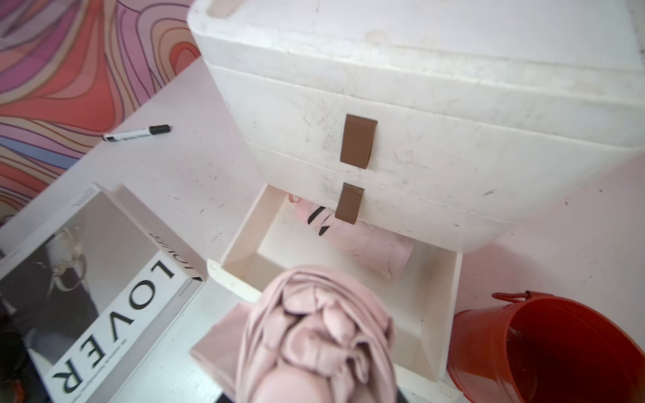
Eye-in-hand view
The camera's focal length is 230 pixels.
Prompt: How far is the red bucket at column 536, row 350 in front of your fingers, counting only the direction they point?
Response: 8.7 centimetres

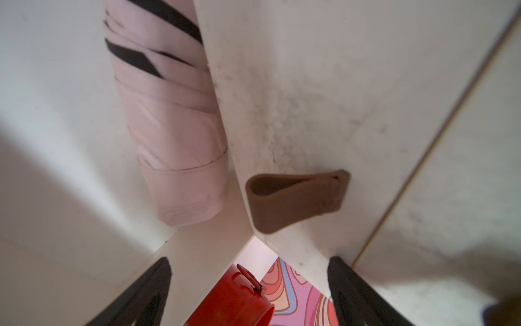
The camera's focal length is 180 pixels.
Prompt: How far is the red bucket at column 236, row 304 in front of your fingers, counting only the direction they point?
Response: 3.5 centimetres

